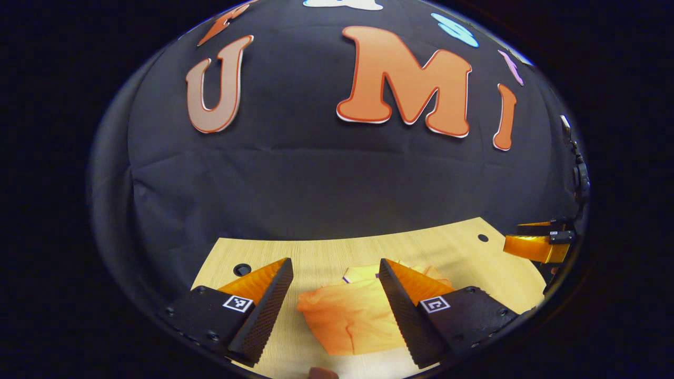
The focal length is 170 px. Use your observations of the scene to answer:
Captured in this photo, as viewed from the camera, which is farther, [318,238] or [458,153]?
[318,238]

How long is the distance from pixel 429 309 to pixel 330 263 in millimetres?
410

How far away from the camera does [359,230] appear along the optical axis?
50.8 centimetres

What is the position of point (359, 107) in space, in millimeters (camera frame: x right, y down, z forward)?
(47, -200, 301)

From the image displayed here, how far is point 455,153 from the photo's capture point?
1.229 feet

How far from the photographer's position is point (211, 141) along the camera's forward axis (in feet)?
0.988

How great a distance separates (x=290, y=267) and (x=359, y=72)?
0.379 metres

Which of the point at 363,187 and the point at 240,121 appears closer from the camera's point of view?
the point at 240,121

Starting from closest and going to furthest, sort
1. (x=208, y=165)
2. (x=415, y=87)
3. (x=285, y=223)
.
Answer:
(x=415, y=87) → (x=208, y=165) → (x=285, y=223)

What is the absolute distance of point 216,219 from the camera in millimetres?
427

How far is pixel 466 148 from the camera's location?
36.7 centimetres

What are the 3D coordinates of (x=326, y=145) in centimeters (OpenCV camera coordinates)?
(-2.1, -11.9, 34.6)

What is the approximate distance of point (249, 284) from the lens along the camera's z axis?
3.46 inches

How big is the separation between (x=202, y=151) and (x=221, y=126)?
0.310 ft

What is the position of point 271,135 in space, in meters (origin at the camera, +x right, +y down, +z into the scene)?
(-0.139, -0.141, 0.321)

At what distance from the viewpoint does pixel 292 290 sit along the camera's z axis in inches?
13.29

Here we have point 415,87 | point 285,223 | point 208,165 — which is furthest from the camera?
point 285,223

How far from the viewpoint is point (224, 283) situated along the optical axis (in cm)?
31.6

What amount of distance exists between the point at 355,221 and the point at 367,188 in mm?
126

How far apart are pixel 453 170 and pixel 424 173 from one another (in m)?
0.114

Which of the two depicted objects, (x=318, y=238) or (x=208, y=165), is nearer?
(x=208, y=165)

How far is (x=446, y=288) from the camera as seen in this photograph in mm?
75

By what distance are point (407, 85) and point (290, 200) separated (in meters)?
0.419
